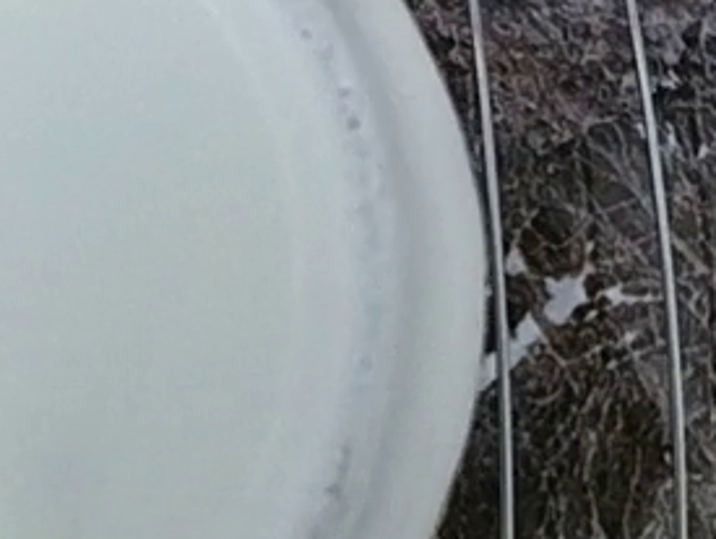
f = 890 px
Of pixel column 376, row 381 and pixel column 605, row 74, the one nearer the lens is pixel column 376, row 381.
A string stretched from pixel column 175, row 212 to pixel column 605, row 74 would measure 14.1 cm.
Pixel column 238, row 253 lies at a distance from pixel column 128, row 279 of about 0.8 cm.
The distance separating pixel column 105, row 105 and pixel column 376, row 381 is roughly 2.9 cm.
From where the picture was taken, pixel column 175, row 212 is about 6.5 cm away.
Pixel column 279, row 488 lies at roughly 6.2 cm from the camera.
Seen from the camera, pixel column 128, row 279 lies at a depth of 6.5 cm.
